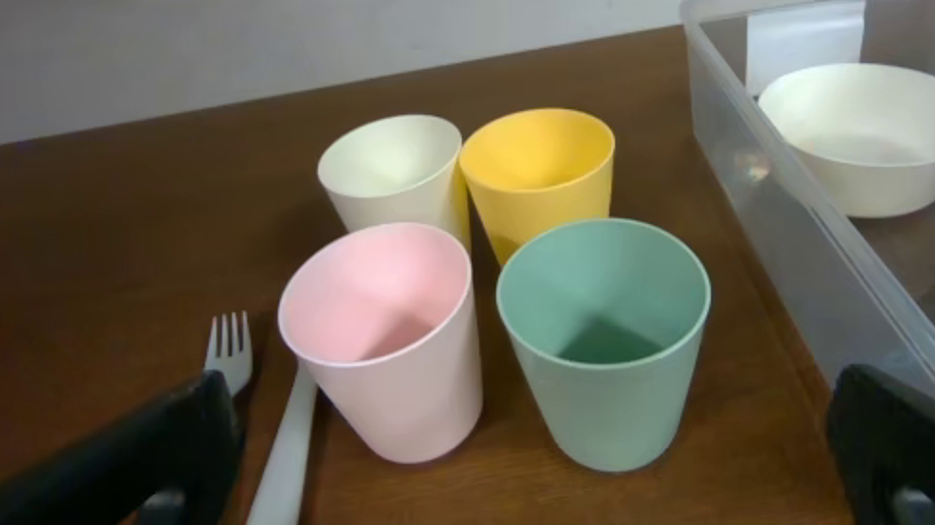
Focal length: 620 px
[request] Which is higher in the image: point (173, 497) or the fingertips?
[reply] the fingertips
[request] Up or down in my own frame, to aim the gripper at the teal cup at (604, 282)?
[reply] down
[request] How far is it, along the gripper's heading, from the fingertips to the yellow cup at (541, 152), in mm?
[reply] 247
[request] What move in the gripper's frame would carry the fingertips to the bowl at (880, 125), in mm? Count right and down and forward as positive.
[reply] [217, 69, 301]
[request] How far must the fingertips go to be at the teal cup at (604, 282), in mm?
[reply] 176
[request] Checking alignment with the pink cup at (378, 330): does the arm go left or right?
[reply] left
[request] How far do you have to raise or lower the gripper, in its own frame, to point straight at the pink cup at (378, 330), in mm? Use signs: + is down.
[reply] 116
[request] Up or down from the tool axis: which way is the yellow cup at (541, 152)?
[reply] down
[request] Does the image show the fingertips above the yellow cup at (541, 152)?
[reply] no
